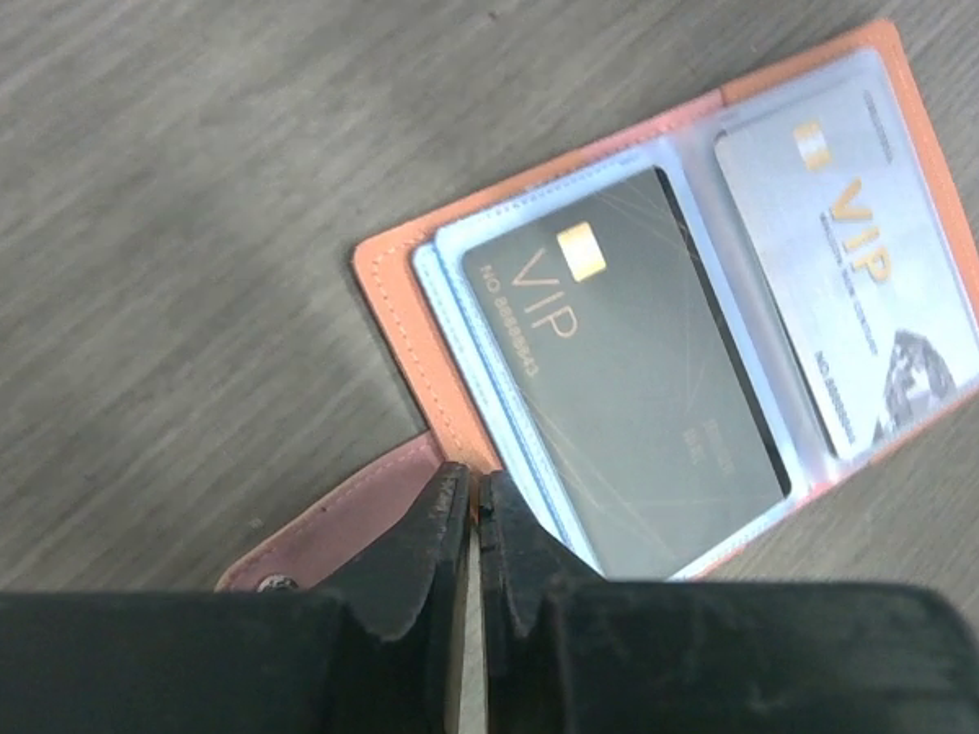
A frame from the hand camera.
Prompt: From the camera, which is not to the right of the other, the pale credit card at (854, 278) or the black credit card at (624, 367)?
Response: The black credit card.

Prompt: Is the pale credit card at (854, 278)'s center x pixel coordinate greater than the black credit card at (624, 367)'s?
Response: Yes.

